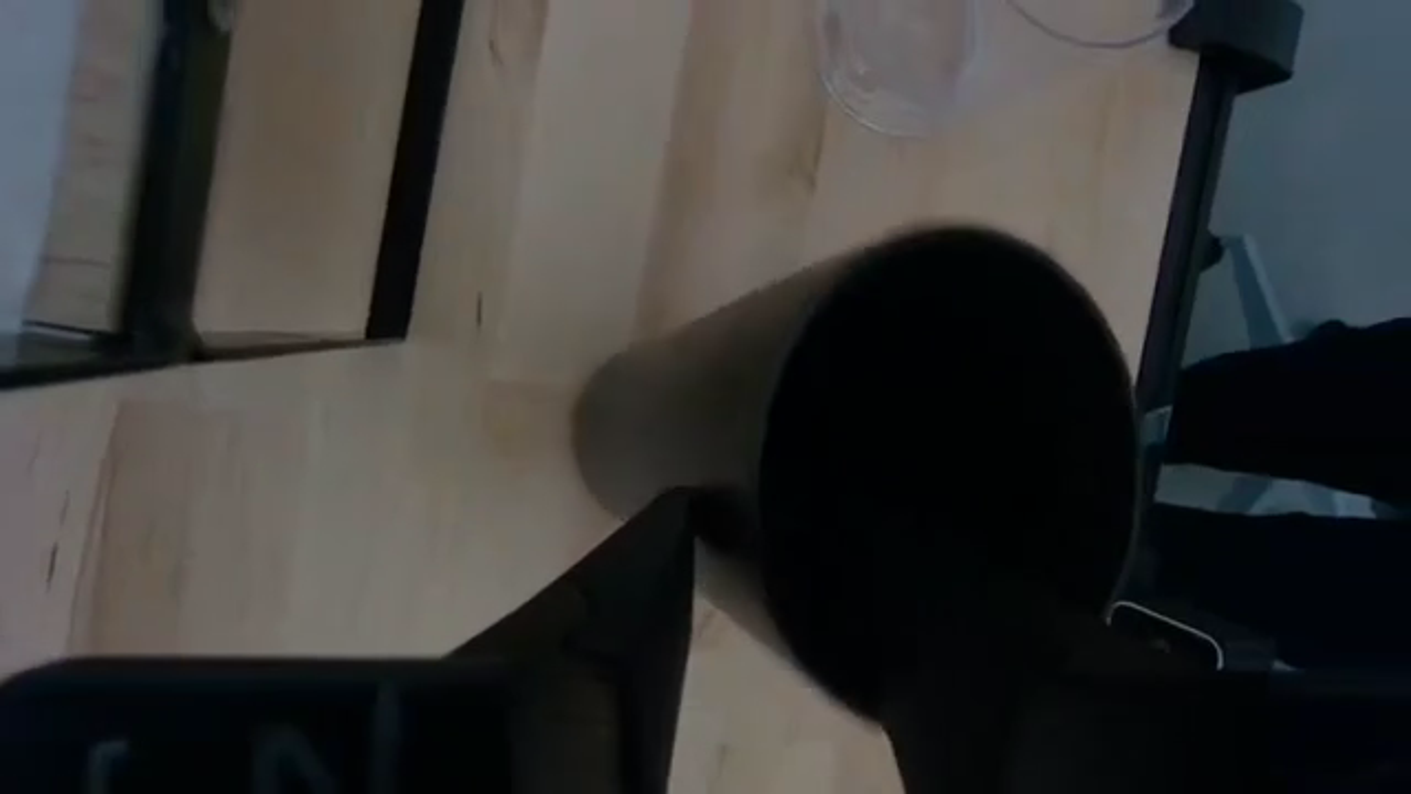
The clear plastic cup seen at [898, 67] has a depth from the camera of 24.0 centimetres.
